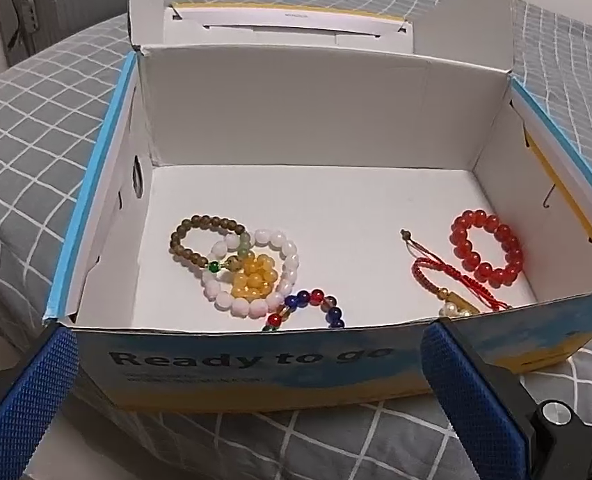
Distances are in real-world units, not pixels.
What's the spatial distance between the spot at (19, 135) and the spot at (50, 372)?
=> 40.6 centimetres.
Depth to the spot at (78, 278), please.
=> 17.2 centimetres.
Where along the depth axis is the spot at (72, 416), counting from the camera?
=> 73.4 centimetres.
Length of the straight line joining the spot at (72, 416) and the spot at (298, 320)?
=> 70.5 centimetres.
